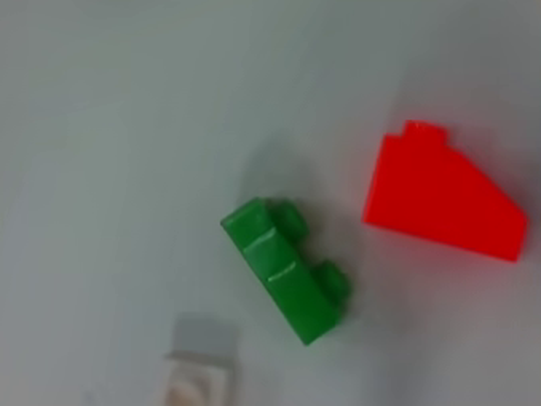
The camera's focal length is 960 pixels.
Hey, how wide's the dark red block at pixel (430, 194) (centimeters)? 1.9cm
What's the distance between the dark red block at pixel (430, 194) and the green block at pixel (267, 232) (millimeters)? 35mm
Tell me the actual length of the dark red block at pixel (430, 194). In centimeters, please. 2.9cm
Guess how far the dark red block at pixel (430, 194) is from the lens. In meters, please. 0.201m
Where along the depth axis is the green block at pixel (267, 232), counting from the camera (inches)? 8.1in
